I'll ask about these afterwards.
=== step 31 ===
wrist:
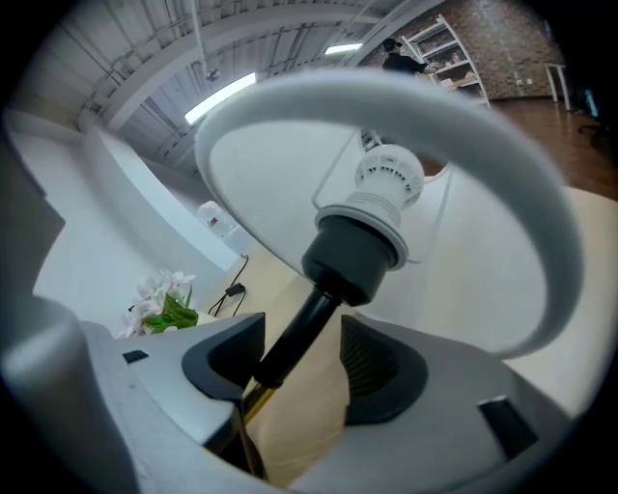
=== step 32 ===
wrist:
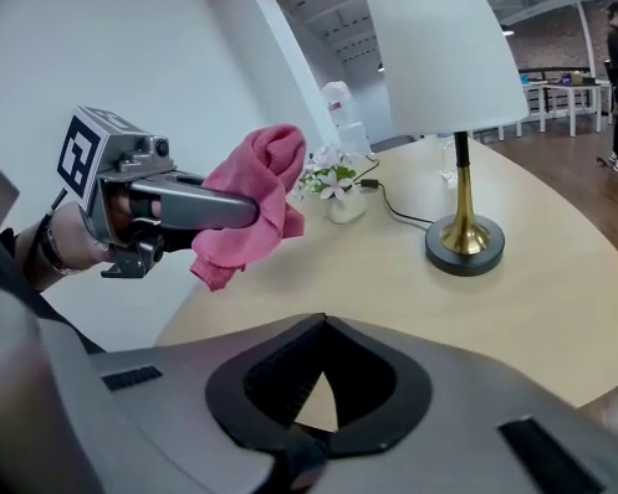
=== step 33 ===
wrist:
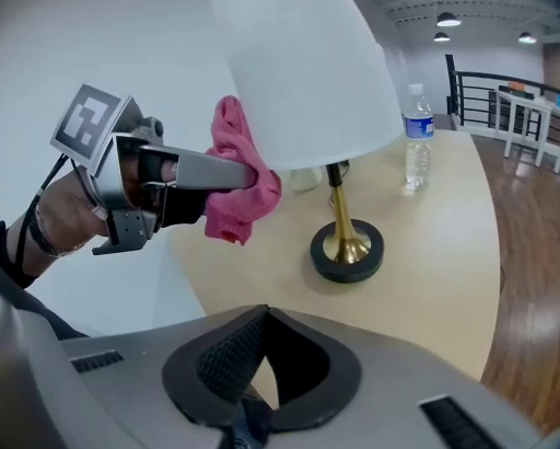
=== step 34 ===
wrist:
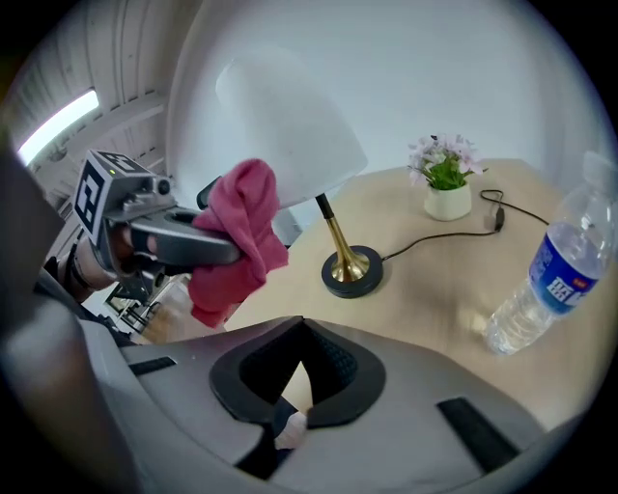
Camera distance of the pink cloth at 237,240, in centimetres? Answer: 9.3
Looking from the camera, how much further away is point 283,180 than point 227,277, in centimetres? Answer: 2.8
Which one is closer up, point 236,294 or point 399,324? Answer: point 236,294
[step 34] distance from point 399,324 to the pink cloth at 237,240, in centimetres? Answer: 24.5
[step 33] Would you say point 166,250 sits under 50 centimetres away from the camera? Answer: nope
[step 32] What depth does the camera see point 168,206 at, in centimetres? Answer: 12.3
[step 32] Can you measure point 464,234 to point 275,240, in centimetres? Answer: 26.6
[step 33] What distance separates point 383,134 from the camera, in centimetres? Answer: 10.3
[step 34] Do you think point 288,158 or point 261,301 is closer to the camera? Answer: point 288,158
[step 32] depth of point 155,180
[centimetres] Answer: 12.5
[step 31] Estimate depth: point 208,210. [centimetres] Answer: 151.7
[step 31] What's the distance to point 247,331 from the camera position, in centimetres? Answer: 7.8
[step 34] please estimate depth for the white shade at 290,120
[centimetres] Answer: 11.0
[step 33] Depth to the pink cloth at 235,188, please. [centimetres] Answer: 14.8
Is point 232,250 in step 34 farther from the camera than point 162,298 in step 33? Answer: nope
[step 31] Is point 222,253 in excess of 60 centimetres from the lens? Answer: yep
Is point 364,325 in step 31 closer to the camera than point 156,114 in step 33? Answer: yep
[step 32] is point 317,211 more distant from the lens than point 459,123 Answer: yep
